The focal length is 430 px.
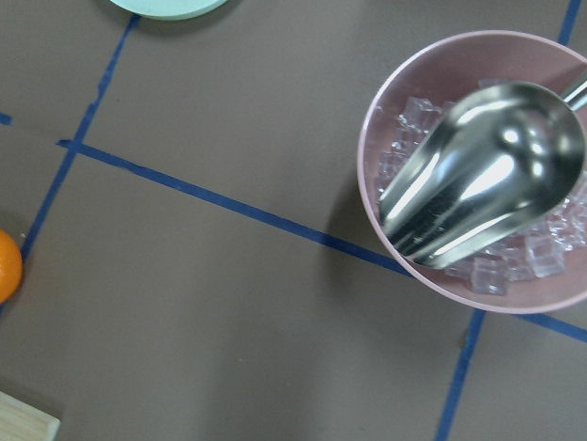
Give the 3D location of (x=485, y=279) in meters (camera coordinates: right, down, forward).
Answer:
(0.144, 0.045, 0.326)

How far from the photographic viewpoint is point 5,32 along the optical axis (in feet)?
1.52

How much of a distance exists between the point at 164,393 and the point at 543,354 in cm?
31.5

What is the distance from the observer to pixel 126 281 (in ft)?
1.30

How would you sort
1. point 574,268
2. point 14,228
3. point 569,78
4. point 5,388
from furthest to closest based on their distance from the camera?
point 14,228, point 5,388, point 569,78, point 574,268

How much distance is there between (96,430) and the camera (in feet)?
1.23

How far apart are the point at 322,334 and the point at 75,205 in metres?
0.26

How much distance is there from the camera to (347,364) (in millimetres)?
363

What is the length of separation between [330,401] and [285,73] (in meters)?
0.30

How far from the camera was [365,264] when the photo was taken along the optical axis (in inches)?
14.81

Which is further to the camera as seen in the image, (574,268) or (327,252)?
(327,252)

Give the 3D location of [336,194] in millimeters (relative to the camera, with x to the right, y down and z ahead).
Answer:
(39, -24, 390)

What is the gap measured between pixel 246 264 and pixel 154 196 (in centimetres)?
11.0

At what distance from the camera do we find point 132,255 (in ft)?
1.31

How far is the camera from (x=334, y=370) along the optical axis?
0.36 metres

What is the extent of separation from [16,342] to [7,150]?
18.8 centimetres

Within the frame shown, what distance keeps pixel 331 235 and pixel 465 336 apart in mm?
138

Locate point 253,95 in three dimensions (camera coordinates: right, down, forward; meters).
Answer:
(-0.039, -0.120, 0.417)

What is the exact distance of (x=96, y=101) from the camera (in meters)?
0.43

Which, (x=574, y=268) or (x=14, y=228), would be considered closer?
(x=574, y=268)

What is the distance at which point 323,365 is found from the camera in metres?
0.36

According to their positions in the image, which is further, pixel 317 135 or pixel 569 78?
pixel 317 135

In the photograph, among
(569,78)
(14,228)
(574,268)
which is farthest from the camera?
(14,228)
